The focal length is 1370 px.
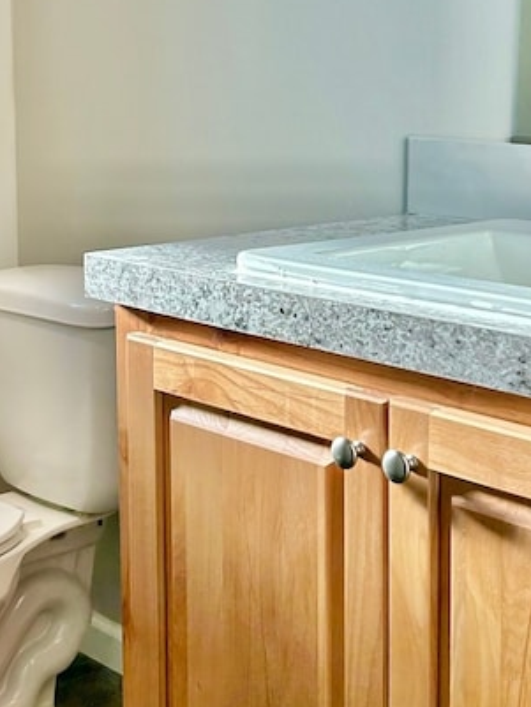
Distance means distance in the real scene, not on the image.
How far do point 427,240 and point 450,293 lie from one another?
0.36 m

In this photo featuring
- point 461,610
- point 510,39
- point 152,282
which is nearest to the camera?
point 461,610

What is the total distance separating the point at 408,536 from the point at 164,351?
37 cm

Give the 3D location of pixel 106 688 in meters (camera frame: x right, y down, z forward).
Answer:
(-0.29, 0.60, 2.52)

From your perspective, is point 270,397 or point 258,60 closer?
point 270,397

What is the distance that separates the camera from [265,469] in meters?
1.43

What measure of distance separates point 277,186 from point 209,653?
0.83 m

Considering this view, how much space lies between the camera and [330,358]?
4.46 ft

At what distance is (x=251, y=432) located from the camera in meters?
1.45

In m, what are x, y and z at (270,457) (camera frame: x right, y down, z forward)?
(0.00, 0.11, 1.43)

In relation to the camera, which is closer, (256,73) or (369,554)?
(369,554)

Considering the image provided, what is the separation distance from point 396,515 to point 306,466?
0.39 feet

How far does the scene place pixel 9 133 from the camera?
2661 mm

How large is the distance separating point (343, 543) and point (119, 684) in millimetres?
1252

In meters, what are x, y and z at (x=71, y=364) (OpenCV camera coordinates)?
(-0.31, 0.02, 2.21)

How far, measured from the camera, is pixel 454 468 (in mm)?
1249

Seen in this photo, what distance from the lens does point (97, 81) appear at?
2411 mm

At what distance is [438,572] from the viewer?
1.29 metres

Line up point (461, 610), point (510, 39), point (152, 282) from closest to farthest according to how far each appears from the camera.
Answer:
1. point (461, 610)
2. point (152, 282)
3. point (510, 39)

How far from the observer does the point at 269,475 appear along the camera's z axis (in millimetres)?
1430

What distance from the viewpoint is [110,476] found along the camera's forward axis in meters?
2.27

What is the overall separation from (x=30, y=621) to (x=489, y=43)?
3.93ft

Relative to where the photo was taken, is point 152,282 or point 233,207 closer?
point 152,282
